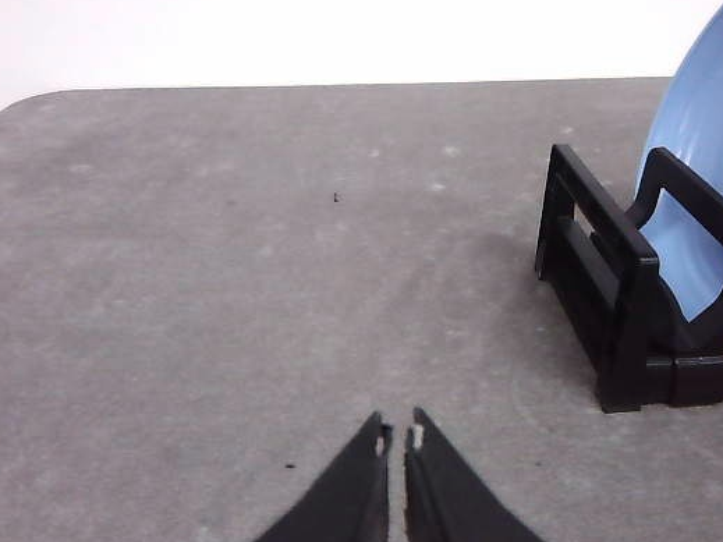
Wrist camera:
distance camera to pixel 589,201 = 291 mm
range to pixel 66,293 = 373 mm
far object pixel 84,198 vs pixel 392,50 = Pixel 392,50
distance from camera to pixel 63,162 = 544 mm
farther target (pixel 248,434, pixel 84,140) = Pixel 84,140
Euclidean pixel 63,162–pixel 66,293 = 215 mm
